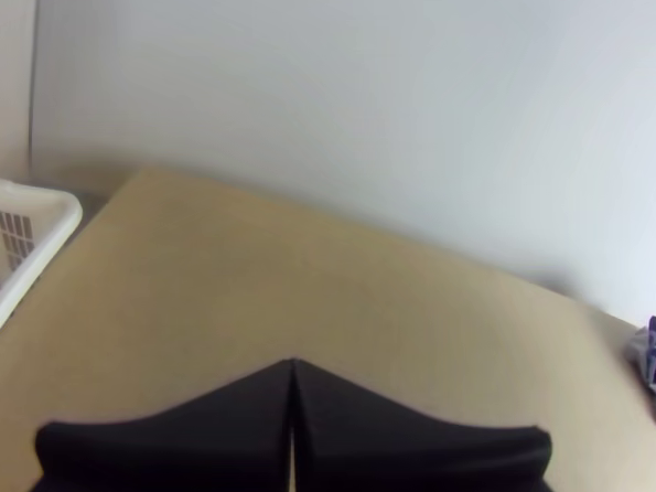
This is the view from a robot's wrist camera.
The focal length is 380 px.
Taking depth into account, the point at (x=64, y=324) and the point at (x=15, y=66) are 678 mm apart.
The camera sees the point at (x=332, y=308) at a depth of 432 mm.
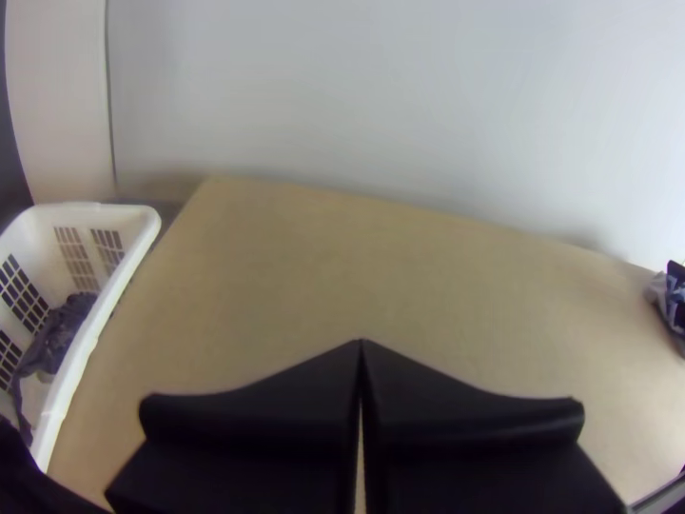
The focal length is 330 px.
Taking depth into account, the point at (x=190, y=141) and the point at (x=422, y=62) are 514 mm apart.
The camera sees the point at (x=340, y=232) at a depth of 490 mm.
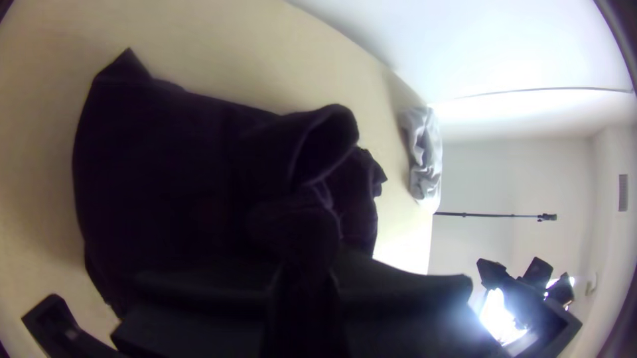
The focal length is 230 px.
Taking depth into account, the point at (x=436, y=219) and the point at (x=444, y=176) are 289 mm apart.
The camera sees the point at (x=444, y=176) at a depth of 1300 mm.
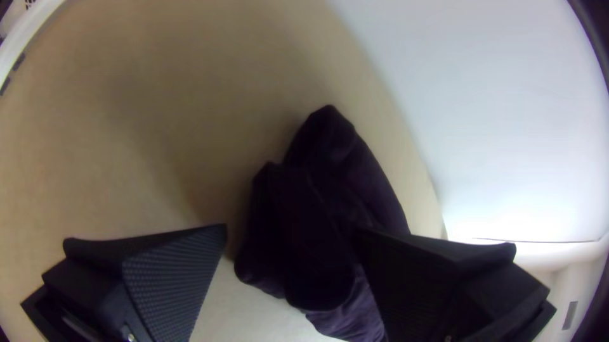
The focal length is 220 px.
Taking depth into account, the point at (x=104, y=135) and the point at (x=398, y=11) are 408 mm apart.
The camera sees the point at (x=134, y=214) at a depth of 102 mm.
